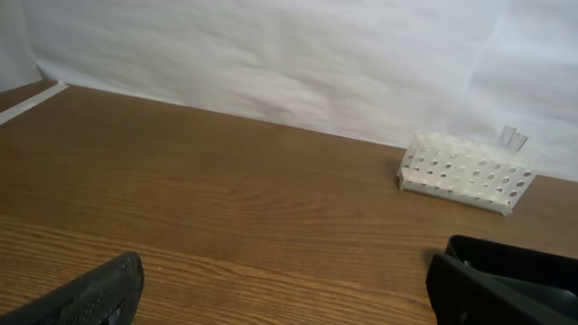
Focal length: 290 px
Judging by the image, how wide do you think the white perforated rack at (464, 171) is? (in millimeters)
approx. 96 mm
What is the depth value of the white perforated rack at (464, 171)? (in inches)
approx. 17.9 in
